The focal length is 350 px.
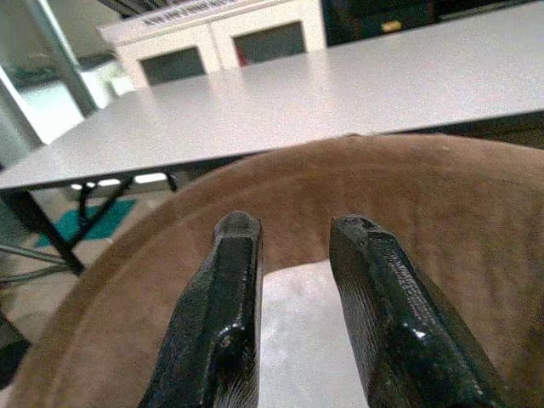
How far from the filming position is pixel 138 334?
418 mm

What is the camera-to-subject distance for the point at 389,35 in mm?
1034

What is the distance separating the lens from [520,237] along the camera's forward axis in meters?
0.357

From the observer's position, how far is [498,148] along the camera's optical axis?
16.45 inches

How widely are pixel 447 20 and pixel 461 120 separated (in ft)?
2.323

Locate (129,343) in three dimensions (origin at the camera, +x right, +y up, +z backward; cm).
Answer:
(-17.0, -17.2, -41.2)

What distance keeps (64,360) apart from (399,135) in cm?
49.5

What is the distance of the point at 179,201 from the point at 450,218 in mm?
348

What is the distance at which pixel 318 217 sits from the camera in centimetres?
43.5

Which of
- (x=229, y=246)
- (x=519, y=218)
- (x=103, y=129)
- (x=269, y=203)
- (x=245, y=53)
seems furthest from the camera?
(x=245, y=53)

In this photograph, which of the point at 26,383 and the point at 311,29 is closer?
the point at 26,383

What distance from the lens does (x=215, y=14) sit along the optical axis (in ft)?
3.384

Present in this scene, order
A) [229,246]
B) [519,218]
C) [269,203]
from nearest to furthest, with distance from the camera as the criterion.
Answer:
1. [229,246]
2. [519,218]
3. [269,203]

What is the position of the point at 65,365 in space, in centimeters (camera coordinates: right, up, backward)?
(-23.0, -18.4, -38.3)

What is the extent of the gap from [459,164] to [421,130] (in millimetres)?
113

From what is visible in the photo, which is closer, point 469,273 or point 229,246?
point 229,246

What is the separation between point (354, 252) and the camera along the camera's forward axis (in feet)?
0.251

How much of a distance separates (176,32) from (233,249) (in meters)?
1.174

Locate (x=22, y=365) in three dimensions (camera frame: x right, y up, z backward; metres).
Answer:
(-0.282, -0.187, -0.389)

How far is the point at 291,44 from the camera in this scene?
1045 mm

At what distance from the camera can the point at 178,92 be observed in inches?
38.87

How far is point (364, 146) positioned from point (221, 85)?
1.980 ft
